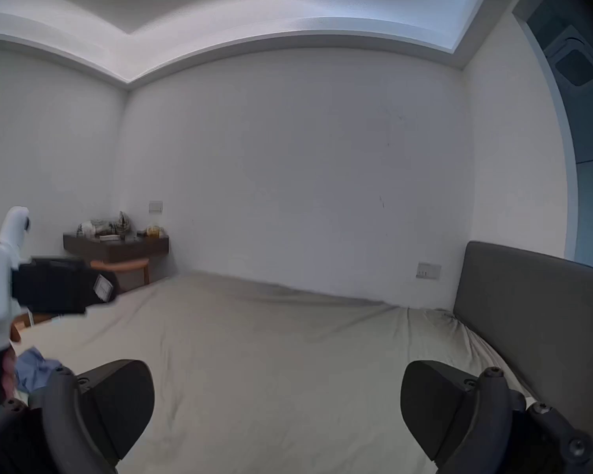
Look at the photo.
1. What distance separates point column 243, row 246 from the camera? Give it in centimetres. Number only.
157
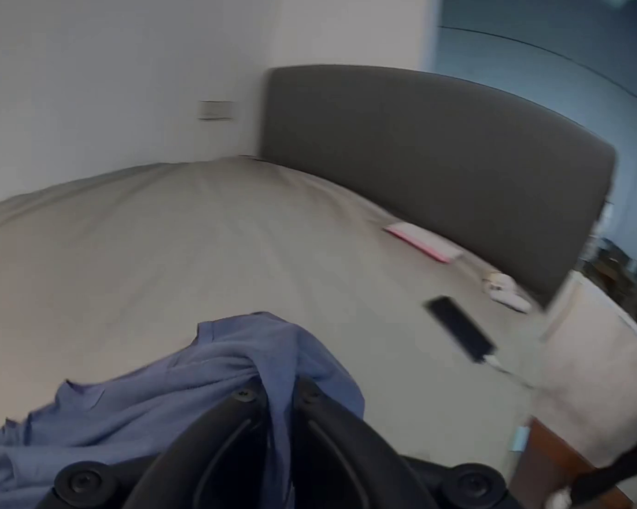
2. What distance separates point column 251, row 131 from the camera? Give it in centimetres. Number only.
130
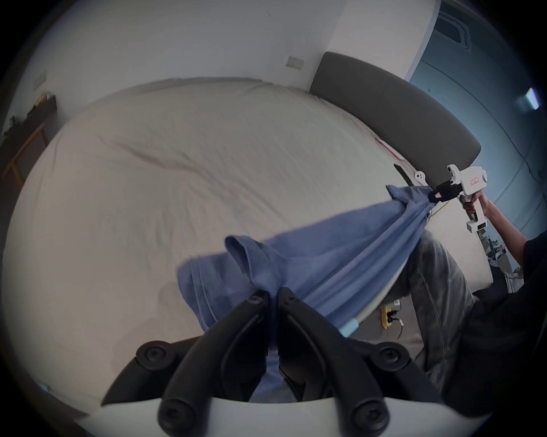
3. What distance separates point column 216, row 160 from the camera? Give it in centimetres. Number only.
28
